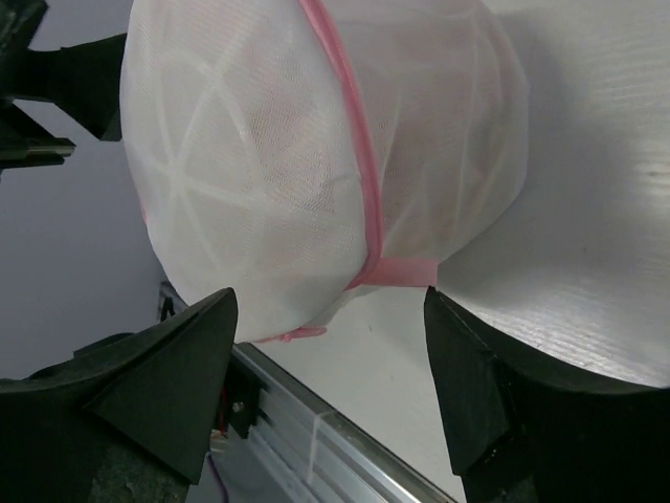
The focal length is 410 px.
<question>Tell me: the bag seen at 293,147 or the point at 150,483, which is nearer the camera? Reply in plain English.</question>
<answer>The point at 150,483.</answer>
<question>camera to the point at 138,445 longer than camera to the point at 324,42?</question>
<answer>no</answer>
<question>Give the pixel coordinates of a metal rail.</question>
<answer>314,440</answer>
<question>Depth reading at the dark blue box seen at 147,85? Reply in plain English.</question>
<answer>This photo doesn't show any dark blue box.</answer>
